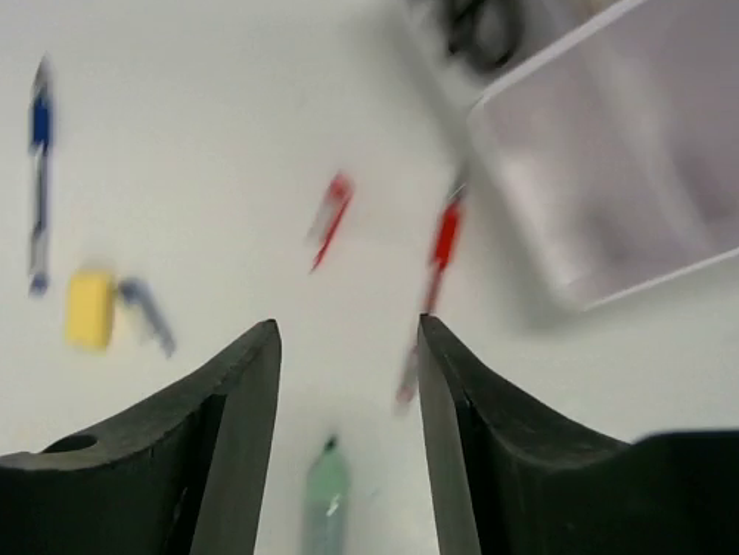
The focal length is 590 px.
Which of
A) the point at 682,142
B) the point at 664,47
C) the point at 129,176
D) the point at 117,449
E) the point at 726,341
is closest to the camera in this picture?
the point at 117,449

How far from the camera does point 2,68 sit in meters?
0.343

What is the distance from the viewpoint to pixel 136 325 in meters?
0.332

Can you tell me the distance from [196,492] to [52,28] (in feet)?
1.176

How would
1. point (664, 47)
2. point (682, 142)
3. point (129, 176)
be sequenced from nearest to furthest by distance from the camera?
point (664, 47) < point (682, 142) < point (129, 176)

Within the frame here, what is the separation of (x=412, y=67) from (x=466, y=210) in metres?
0.082

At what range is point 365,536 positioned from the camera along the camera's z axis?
0.313 meters

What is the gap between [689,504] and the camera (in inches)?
1.25

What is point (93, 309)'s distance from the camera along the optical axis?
1.047 feet

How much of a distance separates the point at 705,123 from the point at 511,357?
0.461 ft

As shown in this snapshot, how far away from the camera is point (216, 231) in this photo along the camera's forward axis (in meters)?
0.325

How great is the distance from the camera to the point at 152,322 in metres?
0.330

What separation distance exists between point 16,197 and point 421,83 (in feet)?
0.808

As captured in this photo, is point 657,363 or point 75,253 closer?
point 657,363

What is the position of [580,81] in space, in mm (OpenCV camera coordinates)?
(81, -75, 220)

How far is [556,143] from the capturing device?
293 mm

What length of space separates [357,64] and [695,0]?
0.545 ft

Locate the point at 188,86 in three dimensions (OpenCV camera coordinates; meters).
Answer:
(-0.103, -0.109, 0.326)

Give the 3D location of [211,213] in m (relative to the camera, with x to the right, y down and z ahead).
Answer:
(-0.088, -0.036, 0.325)

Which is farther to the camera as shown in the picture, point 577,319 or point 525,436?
point 577,319

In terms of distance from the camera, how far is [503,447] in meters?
0.069

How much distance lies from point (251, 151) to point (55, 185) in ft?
0.399

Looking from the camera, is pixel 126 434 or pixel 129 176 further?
pixel 129 176
